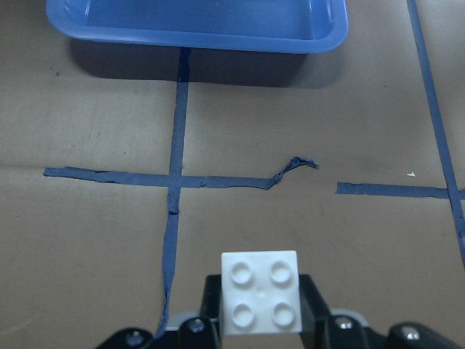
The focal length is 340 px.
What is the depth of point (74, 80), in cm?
29.7
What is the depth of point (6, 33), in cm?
30.9
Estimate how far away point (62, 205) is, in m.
0.258
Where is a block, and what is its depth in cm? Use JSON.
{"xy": [259, 280], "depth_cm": 13.9}
